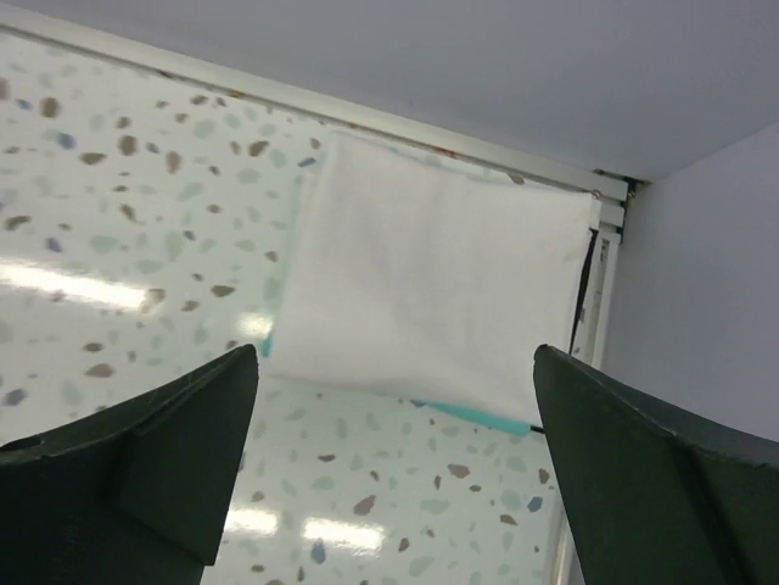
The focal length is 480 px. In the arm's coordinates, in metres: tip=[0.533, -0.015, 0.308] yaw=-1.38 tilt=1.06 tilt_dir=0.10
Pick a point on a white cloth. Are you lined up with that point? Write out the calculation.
White cloth: pixel (433, 274)
Where the gripper would land if lowered vertically: (350, 372)
Error right in the image ≈ 0.067 m
Error up in the image ≈ 0.079 m
Image right, in the arm's axes = (cos(yaw), sin(yaw)) = (cos(-1.38), sin(-1.38)) = (0.190, -0.982)
Image up, in the arm's axes = (-sin(yaw), cos(yaw)) = (0.982, 0.190)
Move = error right × image right + error up × image up = 0.067 × (0.190, -0.982) + 0.079 × (0.982, 0.190) = (0.090, -0.051) m
Goal = tip + move = (0.533, -0.015) + (0.090, -0.051) = (0.623, -0.066) m
Distance to move = √(0.090² + (-0.051)²) = 0.103 m
Lined up (within 0.02 m)? 0.103 ≥ 0.02, so no
